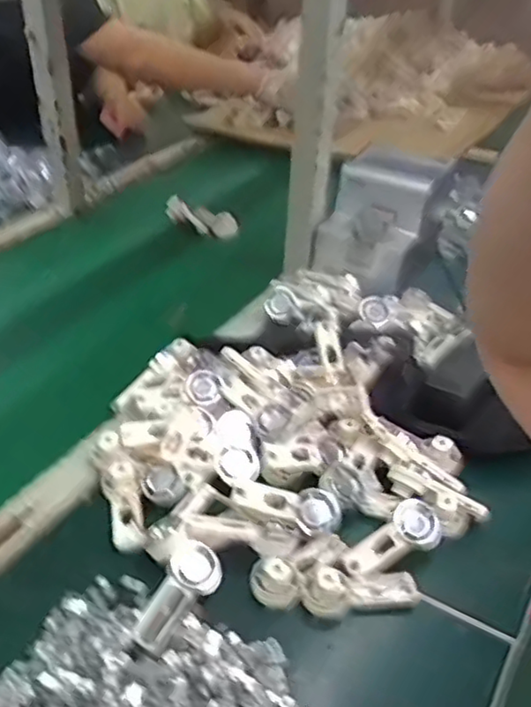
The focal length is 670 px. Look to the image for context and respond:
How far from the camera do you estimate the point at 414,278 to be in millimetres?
919

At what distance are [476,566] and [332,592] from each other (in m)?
0.179

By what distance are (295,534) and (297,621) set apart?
76 millimetres

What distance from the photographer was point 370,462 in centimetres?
65.6

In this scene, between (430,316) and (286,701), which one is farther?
(430,316)

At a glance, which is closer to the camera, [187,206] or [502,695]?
[502,695]

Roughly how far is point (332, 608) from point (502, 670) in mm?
142

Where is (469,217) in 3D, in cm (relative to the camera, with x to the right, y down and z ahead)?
(33.2, -21.5, 114.9)

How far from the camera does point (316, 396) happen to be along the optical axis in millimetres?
697

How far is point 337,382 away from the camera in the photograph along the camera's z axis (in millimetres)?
714

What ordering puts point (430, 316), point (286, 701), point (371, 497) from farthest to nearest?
1. point (430, 316)
2. point (371, 497)
3. point (286, 701)

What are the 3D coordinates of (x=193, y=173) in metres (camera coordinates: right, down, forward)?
(-0.093, -0.224, 0.882)

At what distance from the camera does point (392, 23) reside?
5.507 ft

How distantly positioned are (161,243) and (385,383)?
34.1 cm

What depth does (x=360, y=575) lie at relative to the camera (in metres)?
0.552

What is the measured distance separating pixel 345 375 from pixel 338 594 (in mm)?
271

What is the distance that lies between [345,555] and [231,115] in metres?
1.109

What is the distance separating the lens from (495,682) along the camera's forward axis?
0.510 meters

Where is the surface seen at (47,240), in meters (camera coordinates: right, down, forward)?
(-0.249, -0.125, 0.771)

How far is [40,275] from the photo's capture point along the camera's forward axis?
0.768 metres

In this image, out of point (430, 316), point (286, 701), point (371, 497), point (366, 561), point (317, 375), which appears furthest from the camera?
point (430, 316)

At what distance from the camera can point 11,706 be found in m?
0.435
